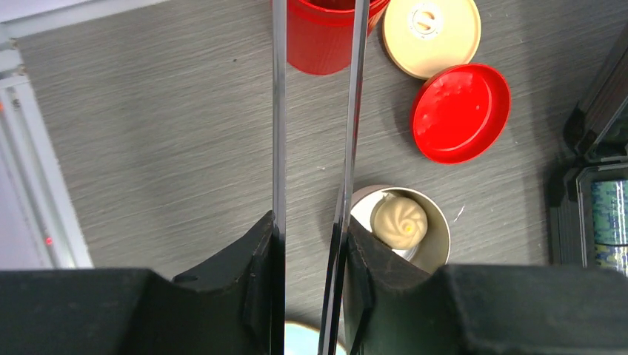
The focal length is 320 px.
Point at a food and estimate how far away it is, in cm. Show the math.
Pixel: (400, 220)
Edges: (380, 206), (421, 239)
Size in the image = sqrt((421 - 380)^2 + (239 - 206)^2) = 53 px
Real size ≈ 5.6 cm
Distance from the camera = focal length * real size / size in the image = 320 * 5.6 / 53 = 33.8 cm
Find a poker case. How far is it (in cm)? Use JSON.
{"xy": [596, 126], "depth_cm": 31.8}
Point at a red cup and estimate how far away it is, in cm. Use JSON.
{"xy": [319, 33], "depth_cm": 25.1}
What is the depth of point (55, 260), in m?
0.36
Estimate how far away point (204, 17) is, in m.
0.35
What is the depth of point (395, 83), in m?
0.38
